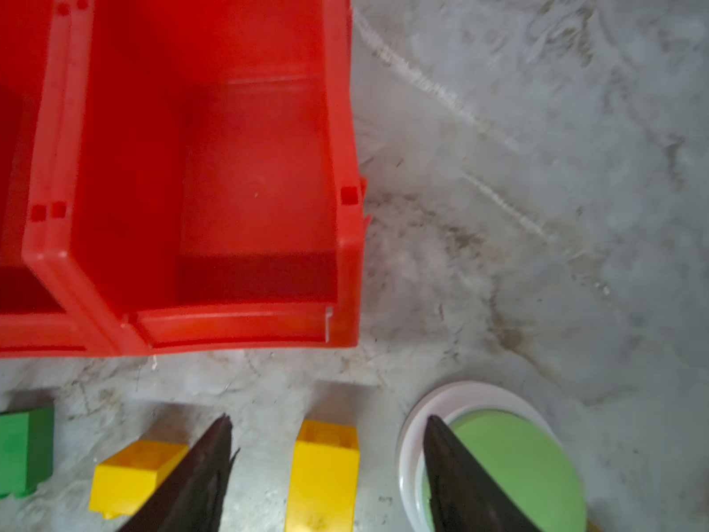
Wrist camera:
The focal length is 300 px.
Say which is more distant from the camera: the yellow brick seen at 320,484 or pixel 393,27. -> Pixel 393,27
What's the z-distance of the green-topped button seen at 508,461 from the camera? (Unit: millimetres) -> Approx. 144 mm
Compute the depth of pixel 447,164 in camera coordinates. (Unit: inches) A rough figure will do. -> Approx. 8 in
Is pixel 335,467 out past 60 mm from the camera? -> Yes
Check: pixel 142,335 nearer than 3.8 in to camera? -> No
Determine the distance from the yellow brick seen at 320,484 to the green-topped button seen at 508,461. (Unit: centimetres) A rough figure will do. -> Approx. 9 cm
